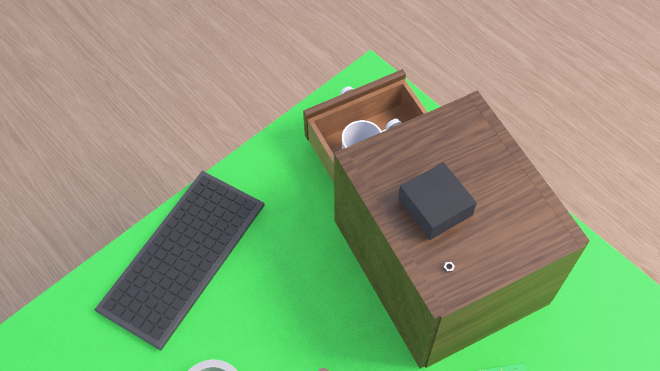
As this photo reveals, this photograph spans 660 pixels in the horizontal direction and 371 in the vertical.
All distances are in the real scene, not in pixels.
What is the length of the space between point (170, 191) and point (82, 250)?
307 mm

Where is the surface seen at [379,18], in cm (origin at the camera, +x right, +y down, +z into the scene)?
(17.1, -57.4, 273.8)

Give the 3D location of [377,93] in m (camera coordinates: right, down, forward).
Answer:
(0.083, -0.161, 1.394)

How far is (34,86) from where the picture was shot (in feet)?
8.551

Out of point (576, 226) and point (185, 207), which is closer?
point (576, 226)

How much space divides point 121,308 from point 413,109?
0.600 meters

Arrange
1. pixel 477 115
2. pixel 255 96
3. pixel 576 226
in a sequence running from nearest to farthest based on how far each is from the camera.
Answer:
pixel 576 226 → pixel 477 115 → pixel 255 96

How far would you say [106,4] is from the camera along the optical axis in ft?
9.134

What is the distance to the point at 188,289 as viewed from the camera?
128.8cm

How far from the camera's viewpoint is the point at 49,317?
4.203 ft

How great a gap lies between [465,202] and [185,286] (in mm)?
484

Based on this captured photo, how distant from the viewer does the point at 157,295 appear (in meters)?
1.280

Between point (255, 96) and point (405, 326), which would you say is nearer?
point (405, 326)

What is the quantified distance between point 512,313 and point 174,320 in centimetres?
52.6

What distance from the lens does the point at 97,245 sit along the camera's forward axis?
91.13 inches

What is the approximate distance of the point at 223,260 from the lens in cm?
131.7

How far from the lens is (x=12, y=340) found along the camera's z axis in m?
1.262

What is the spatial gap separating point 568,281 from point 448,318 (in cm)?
33.5

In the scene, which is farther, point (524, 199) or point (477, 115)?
point (477, 115)

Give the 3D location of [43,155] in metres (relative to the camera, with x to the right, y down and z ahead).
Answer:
(-0.889, -0.093, 2.472)

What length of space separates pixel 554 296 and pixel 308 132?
497 millimetres

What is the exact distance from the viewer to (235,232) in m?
1.337

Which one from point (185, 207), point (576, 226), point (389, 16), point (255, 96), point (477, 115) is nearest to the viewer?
point (576, 226)
